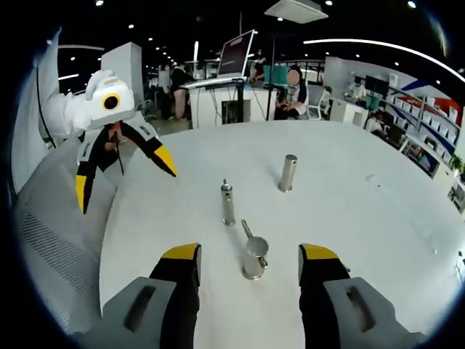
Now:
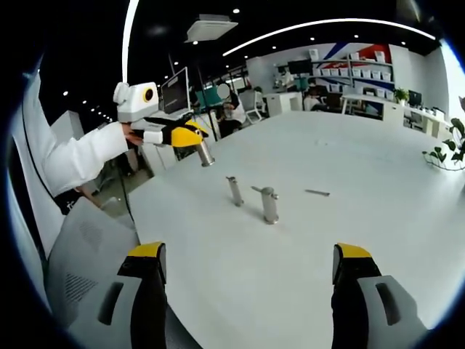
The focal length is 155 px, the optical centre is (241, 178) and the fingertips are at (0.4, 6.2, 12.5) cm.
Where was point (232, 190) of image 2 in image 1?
[223, 206]
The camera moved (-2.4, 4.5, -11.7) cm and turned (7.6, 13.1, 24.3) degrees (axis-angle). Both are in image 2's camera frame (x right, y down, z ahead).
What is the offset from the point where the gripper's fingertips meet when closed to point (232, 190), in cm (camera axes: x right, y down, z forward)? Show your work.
Same point in image 1: (223, 206)
Lens distortion: small
Corrected for the turn = (223, 206) rotated by (-7.6, -13.1, -24.3) degrees = (204, 242)
Shift in y = 242 - 190 = 52 px
Pixels from centre = 242 - 178 = 64 px
Depth = (focal length * move down - pixels from centre * move ahead) / shift = (155 * 4.5 - 64 * (-11.7)) / 52 = (697.5 - (-748.8)) / 52 = 1446.3 / 52 = 27.8 cm
Right of the camera = (x - centre x) * depth / focal length = (232 - 241) * 27.8 / 155 = -1.6 cm
Down from the camera = (y - centre y) * depth / focal length = (190 - 178) * 27.8 / 155 = 2.2 cm
From the fingertips = (right, down, depth) - fingertips = (-1.6, 2.2, 27.8) - (0.4, 6.2, 12.5) = (-2.0, -4.0, 15.3) cm
Between the fingers? no
